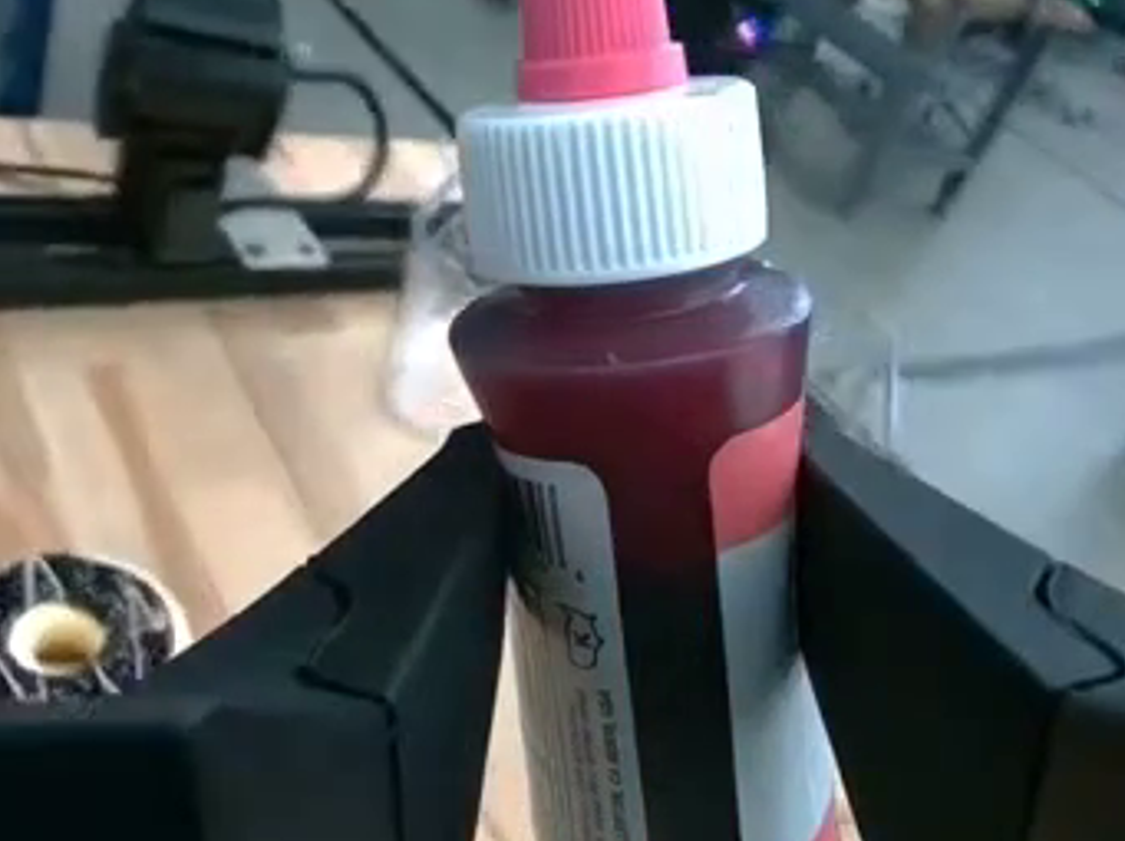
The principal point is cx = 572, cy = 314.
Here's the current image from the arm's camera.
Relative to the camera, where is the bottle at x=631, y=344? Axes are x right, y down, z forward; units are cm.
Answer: (0.5, 0.3, 8.8)
